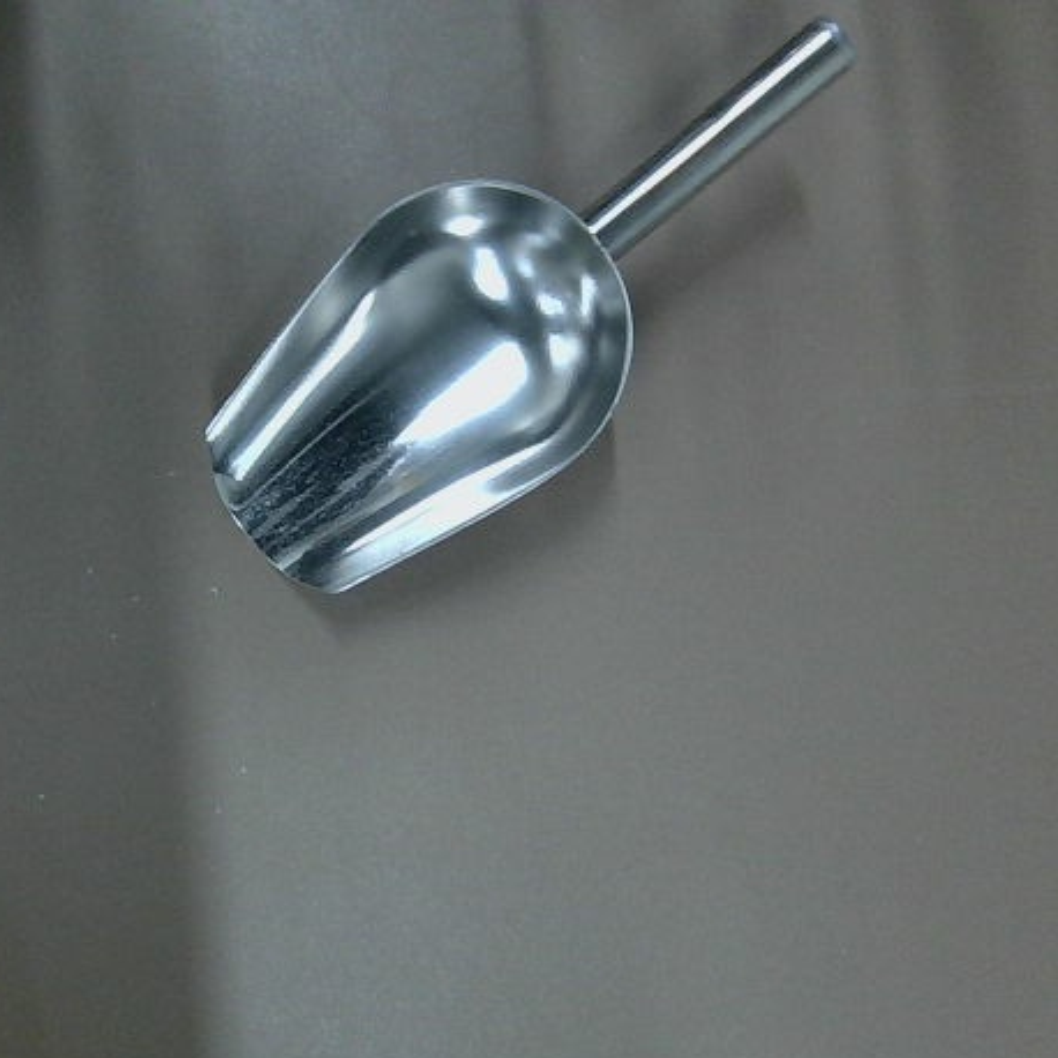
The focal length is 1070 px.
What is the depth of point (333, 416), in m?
0.345
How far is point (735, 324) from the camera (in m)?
0.369
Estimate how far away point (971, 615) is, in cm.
36.9
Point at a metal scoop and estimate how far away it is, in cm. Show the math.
Pixel: (451, 363)
Opposite edges: (446, 184), (627, 366)
Size in the image = sqrt((627 - 446)**2 + (366 - 184)**2) = 257 px
Real size ~ 7.9 cm
Depth = focal length * real size / size in the image = 1070 * 7.9 / 257 = 32.9 cm
